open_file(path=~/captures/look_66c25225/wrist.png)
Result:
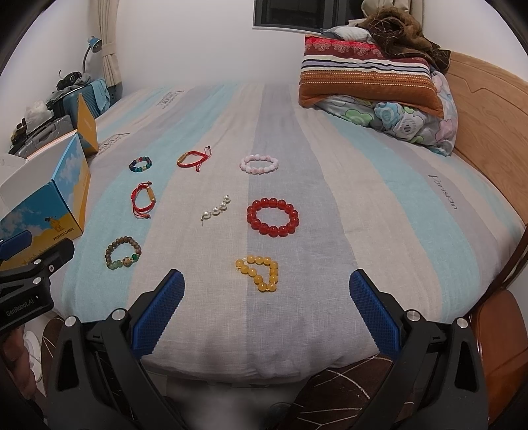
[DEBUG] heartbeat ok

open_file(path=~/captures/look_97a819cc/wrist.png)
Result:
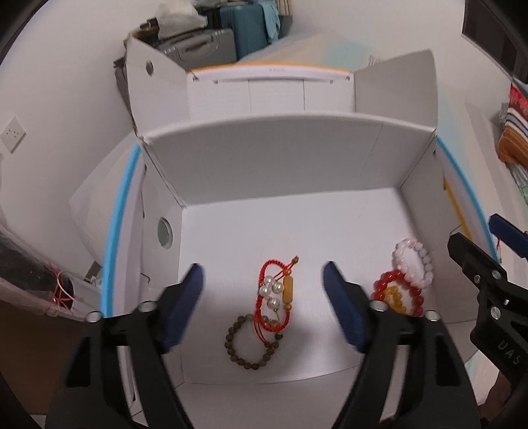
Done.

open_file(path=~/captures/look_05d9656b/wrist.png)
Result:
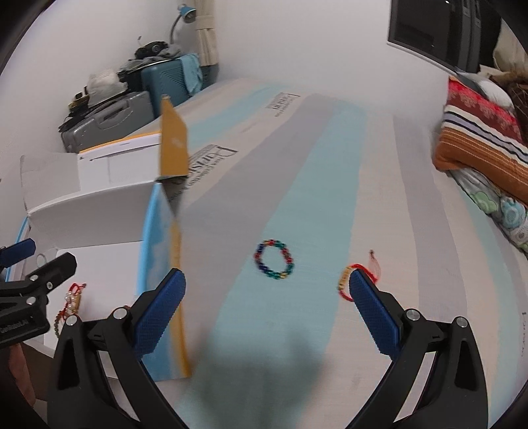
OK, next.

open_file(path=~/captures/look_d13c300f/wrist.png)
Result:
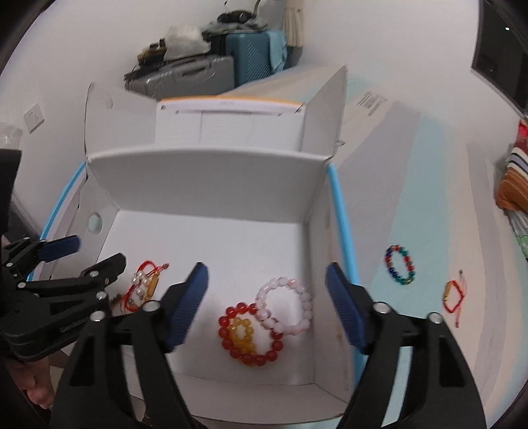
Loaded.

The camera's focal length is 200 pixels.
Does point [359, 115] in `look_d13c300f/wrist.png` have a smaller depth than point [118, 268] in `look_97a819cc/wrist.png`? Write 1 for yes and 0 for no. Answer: 0
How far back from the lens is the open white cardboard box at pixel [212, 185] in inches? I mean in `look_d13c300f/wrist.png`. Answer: 9.6
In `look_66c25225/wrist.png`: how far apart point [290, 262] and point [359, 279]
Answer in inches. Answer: 6.0
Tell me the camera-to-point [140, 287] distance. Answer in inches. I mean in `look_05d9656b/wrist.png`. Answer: 5.7
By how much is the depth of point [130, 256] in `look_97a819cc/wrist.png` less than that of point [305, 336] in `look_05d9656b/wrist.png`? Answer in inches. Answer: 3.9
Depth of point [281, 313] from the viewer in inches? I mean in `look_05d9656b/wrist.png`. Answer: 9.8
